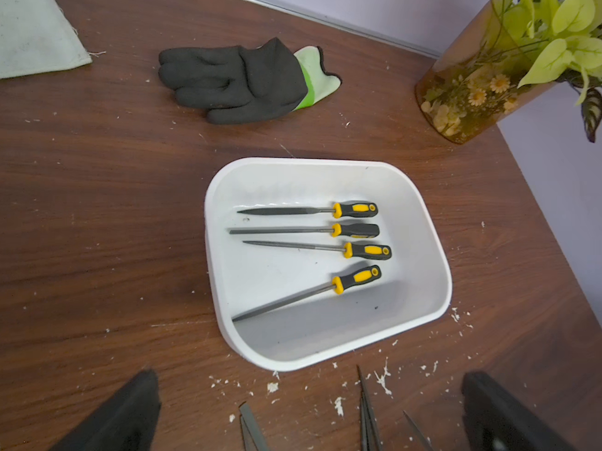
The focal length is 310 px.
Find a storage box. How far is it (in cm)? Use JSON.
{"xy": [342, 167], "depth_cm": 32.2}
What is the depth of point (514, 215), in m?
0.578
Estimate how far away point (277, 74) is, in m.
0.397
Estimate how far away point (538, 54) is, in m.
0.406
